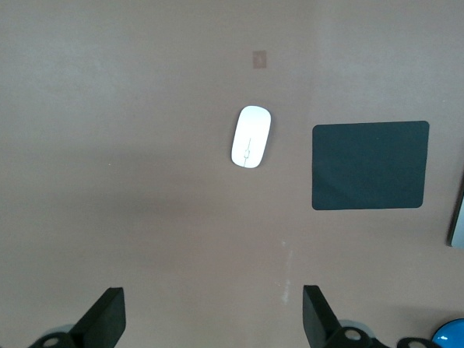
**Robot, is the white mouse under 200 mm from your finger tips?**
No

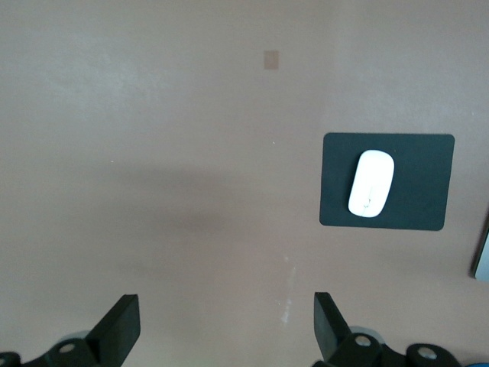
**Robot, is the white mouse under 300 mm from your finger tips?**
No

